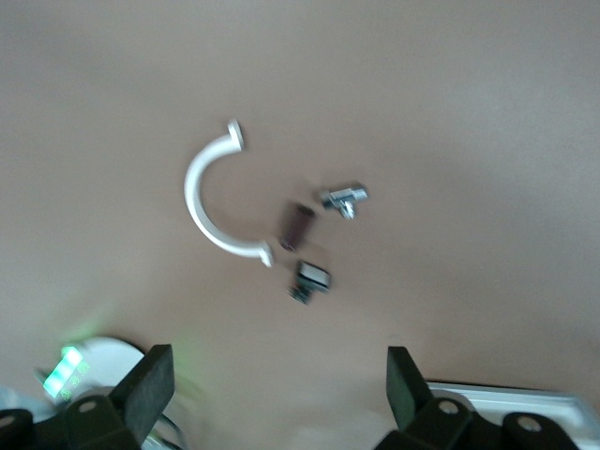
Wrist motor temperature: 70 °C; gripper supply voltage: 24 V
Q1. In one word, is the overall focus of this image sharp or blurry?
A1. Blurry

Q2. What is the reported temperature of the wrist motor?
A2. The wrist motor temperature is 70 °C.

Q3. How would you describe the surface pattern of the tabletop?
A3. Plain, with no distinct pattern

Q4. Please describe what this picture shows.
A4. The picture shows a white curved piece and several small dark or metallic parts on a plain surface, with black gripper fingers at the lower edge and a device with a glowing green light at the lower left.

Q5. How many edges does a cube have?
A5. A cube has twelve edges.

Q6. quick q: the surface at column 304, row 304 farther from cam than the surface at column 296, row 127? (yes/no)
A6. Yes.

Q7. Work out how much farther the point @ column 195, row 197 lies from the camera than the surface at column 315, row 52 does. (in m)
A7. Approx. 0.08 metres.

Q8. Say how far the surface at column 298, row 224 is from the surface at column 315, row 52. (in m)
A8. Approx. 0.21 metres.

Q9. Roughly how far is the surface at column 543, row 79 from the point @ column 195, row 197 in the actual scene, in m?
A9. Approx. 0.45 metres.

